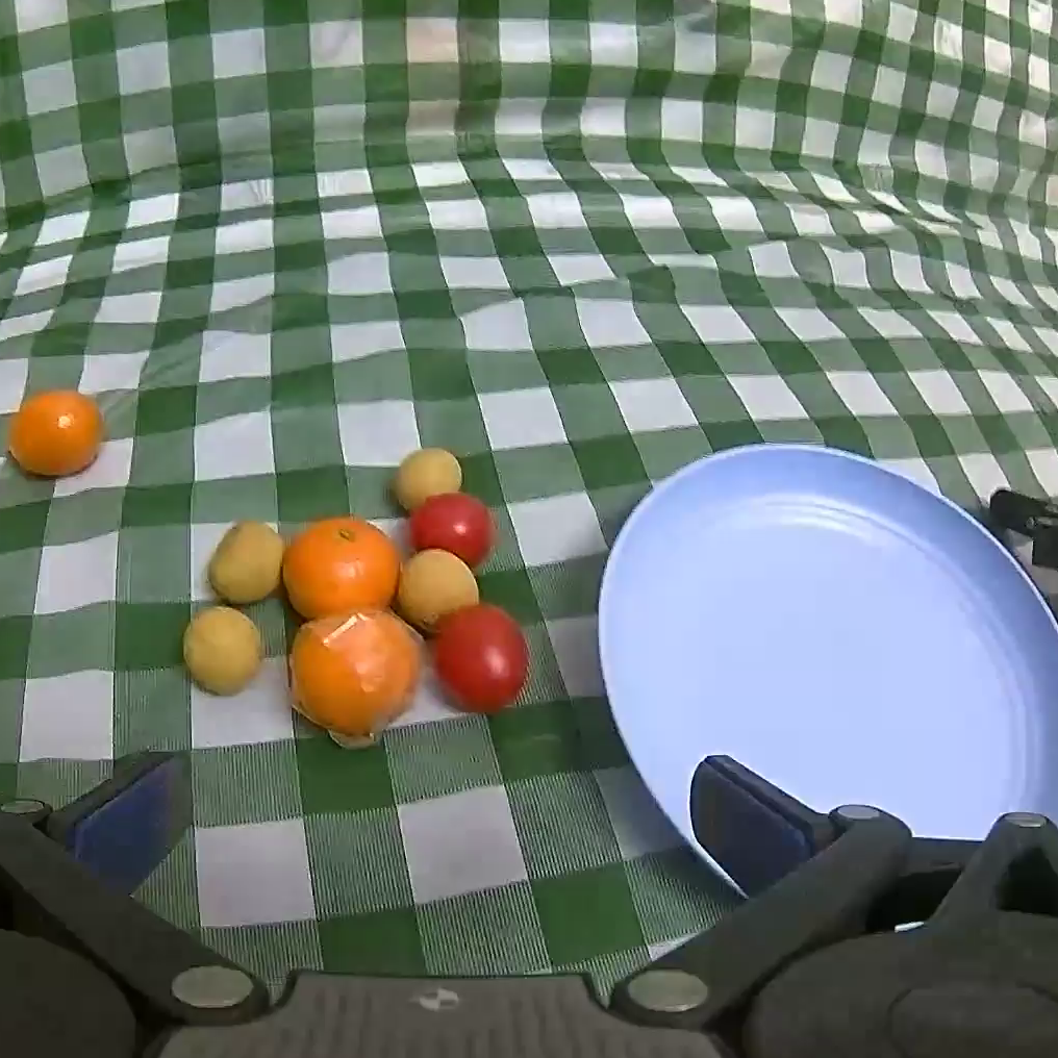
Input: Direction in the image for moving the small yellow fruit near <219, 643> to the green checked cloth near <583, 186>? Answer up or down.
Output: Up
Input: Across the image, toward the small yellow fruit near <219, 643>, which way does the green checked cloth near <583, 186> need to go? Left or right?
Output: Left
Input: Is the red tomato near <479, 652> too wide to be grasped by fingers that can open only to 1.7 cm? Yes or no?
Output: Yes
